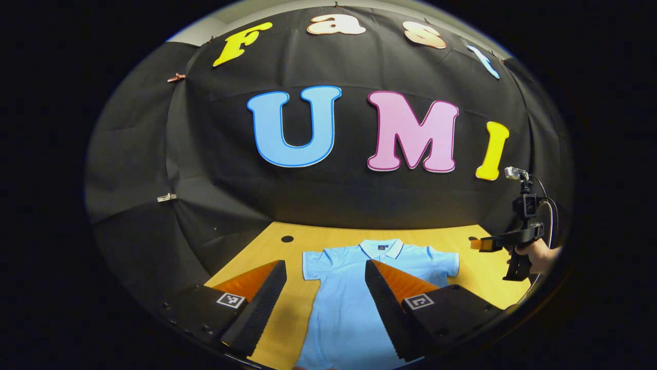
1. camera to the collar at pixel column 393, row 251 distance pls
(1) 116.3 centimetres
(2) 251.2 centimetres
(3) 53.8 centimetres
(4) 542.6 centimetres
3
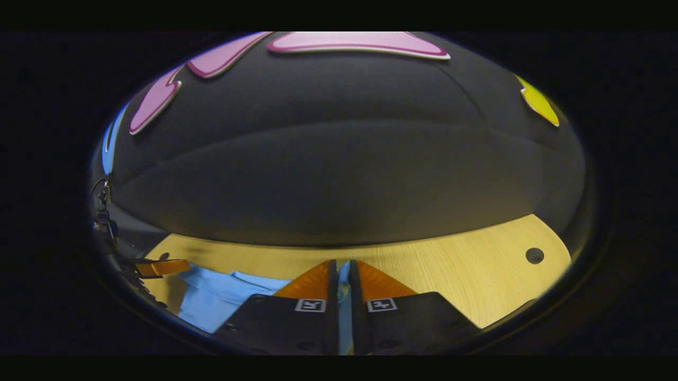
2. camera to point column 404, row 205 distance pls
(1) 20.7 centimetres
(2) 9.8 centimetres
1
